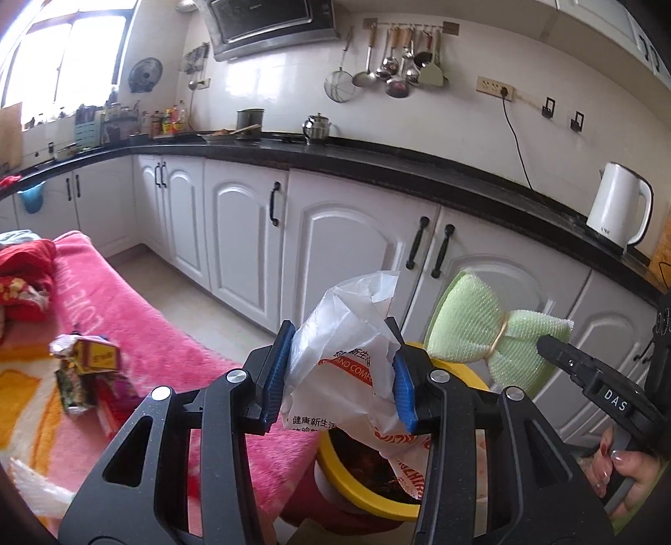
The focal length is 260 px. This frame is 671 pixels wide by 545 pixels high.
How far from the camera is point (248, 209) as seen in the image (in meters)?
0.772

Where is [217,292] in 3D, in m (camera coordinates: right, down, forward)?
(-0.515, 0.112, 1.048)

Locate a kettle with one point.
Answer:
(619, 210)

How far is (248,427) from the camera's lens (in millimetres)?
63

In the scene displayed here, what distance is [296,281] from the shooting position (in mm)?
780

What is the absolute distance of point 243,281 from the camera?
3.019ft

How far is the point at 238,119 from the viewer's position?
1.010 metres

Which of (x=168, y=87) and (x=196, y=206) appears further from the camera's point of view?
(x=168, y=87)

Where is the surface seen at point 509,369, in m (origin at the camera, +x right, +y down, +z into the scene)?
(0.153, 0.091, 0.175)

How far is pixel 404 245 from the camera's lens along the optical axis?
1.886ft

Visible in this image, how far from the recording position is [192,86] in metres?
1.382

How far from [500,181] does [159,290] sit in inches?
67.04

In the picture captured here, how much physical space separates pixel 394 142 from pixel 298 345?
3.644 ft

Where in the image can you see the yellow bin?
[348, 489]

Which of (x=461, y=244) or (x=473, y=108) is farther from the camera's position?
(x=473, y=108)

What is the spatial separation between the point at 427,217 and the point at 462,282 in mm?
346

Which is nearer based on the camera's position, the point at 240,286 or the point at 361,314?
the point at 361,314

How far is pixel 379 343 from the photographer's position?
8.8 centimetres
